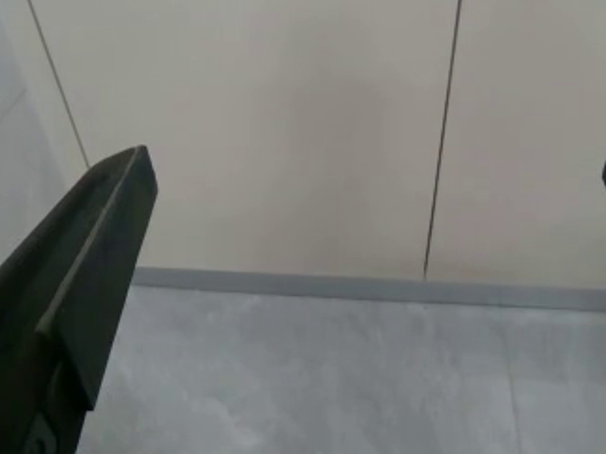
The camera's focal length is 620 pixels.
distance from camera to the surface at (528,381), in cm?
77.1 cm
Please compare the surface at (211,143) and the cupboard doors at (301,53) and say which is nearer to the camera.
the cupboard doors at (301,53)
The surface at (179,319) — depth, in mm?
877 mm
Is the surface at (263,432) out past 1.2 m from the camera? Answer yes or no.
no
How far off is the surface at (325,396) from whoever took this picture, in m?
0.788 m
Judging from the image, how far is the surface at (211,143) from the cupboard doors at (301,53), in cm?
14.8 cm
